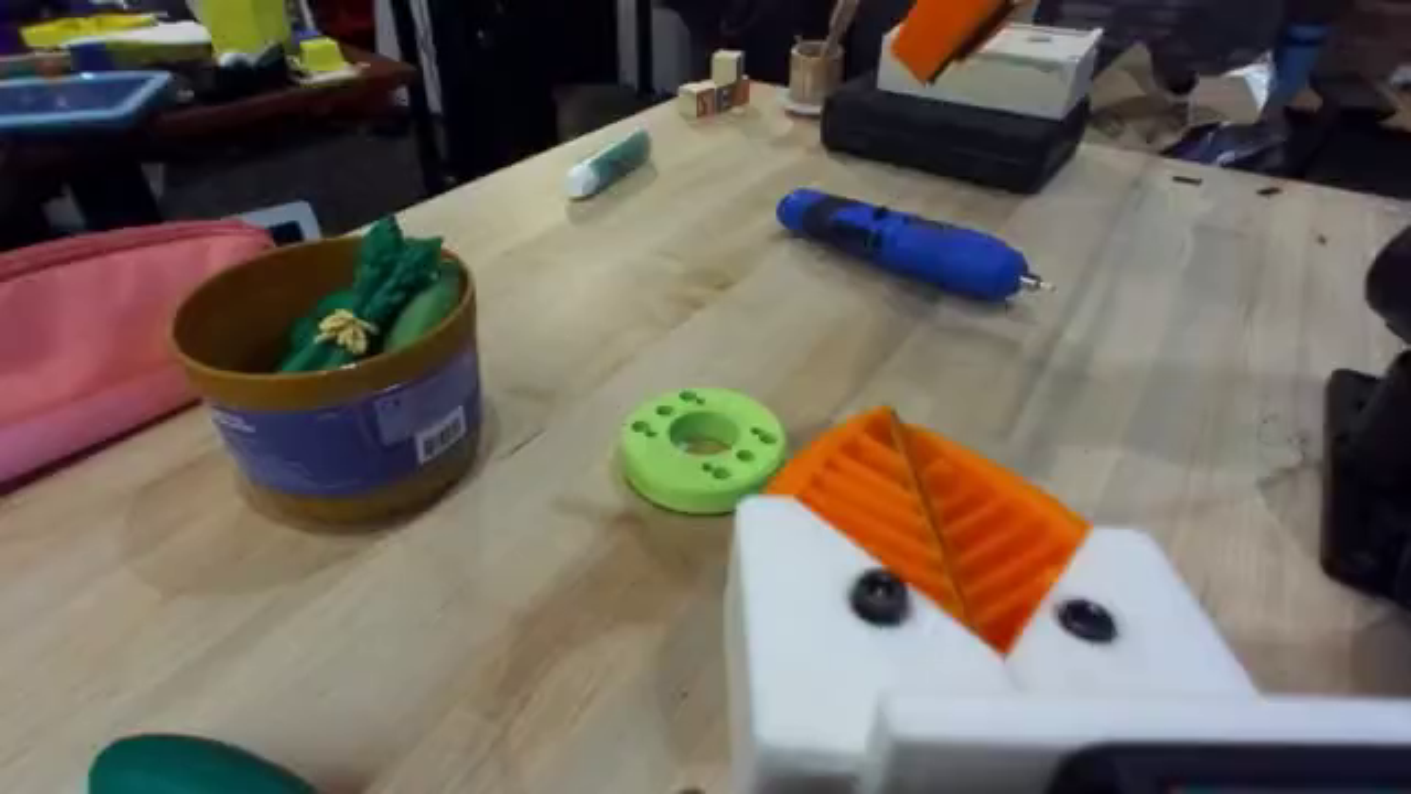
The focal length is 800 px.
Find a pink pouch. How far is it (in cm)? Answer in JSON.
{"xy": [95, 287], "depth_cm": 44.6}
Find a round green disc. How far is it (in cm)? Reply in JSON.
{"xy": [702, 437], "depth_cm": 45.2}
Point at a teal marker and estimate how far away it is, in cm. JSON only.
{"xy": [625, 155], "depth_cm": 78.3}
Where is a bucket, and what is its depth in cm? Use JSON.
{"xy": [349, 437], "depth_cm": 35.8}
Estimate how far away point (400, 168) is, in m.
3.212
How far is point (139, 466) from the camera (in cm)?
43.6
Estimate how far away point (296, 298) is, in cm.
43.8
